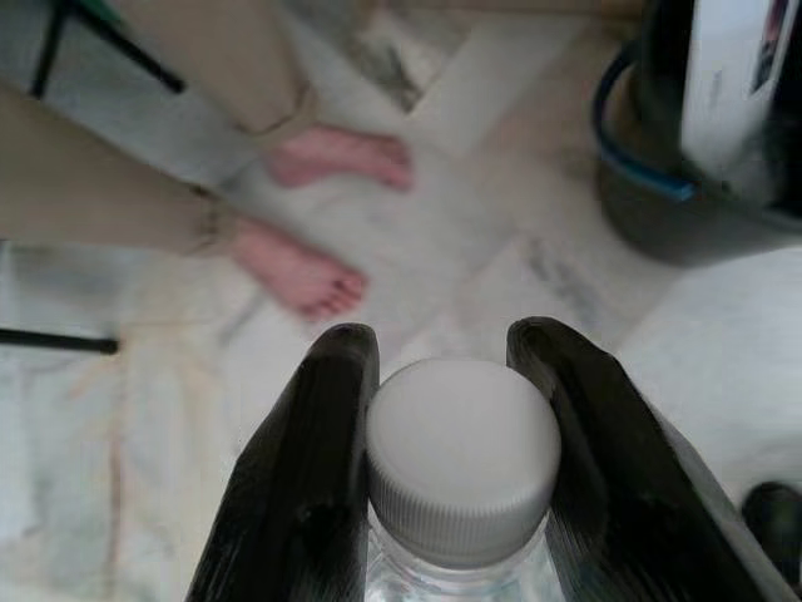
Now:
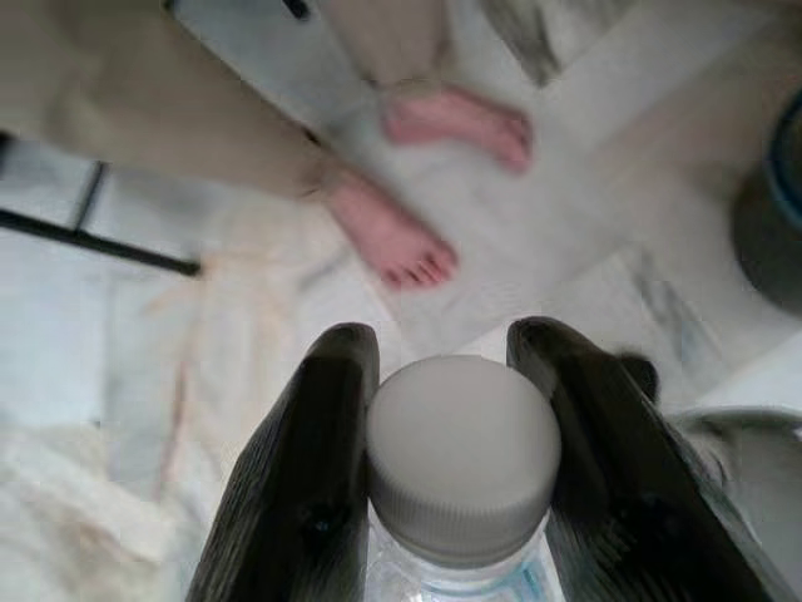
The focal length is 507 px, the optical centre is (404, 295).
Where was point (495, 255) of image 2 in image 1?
[399, 269]
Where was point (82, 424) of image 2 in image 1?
[12, 538]
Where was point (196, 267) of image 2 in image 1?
[112, 344]
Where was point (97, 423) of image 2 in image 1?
[30, 533]
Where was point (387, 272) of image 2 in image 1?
[302, 306]
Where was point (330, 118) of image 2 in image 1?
[223, 177]
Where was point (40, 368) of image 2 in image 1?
out of view
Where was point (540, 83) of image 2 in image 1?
[407, 109]
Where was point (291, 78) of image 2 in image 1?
[179, 147]
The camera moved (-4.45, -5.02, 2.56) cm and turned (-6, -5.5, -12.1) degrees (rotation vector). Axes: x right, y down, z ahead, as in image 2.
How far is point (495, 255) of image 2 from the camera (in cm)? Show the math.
In image 1: (399, 269)
Lens distortion: small
Without the rotation = (399, 269) rotated by (6, 5.5, 12.1) degrees = (459, 220)
Disparity in x = 459 - 495 = -36 px
Pixels from centre = 459 - 404 = 55 px
Depth = (focal length * move right - pixels from centre * move ahead) / disparity = (507 * (-4.45) - 55 * 2.56) / (-36) = (-2256.15 - 140.8) / (-36) = -2396.95 / (-36) = 66.6 cm
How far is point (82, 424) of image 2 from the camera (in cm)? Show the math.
In image 1: (12, 538)
Lens distortion: small
Without the rotation = (12, 538) rotated by (6, 5.5, 12.1) degrees = (64, 390)
Disparity in y = 390 - 424 = -34 px
Pixels from centre = 390 - 295 = 95 px
Depth = (focal length * move down - pixels from centre * move ahead) / disparity = (507 * (-5.02) - 95 * 2.56) / (-34) = (-2545.14 - 243.2) / (-34) = -2788.34 / (-34) = 82.0 cm
